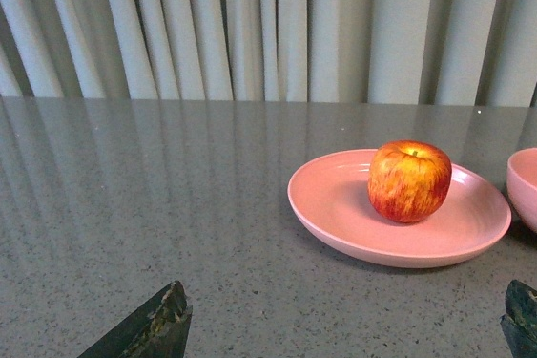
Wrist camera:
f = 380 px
Operator: Sliding the apple straight sideways out of the frame, which way is the shorter trip, left or right?
Robot: Right.
Operator: Would shifting the gripper slightly leftward, as seen by the camera, bring it nearer to the apple?
Robot: No.
